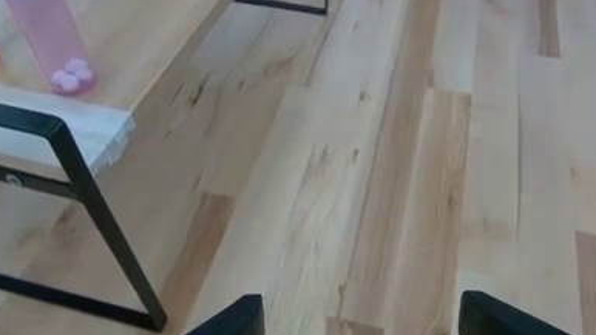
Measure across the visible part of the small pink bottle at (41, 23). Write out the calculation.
True size ≈ 2.3 cm
Opposite edges: (23, 33), (68, 9)
Size in the image = sqrt((68 - 23)^2 + (33 - 9)^2) = 51 px
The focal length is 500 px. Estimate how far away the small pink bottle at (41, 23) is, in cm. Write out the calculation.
Depth = focal length * true size / size in the image = 500 * 2.3 / 51 = 22.5 cm
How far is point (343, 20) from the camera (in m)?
0.56
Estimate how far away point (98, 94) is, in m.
0.25
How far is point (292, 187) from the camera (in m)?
0.41
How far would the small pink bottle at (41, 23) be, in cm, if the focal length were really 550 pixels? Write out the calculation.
Depth = focal length * true size / size in the image = 550 * 2.3 / 51 = 24.8 cm
